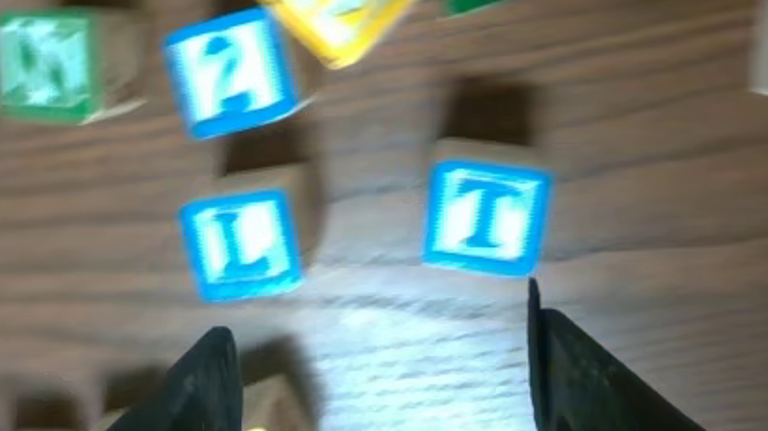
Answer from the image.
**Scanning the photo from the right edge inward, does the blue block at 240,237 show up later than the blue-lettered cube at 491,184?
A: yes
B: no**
A: yes

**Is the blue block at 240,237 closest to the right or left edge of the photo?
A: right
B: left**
B: left

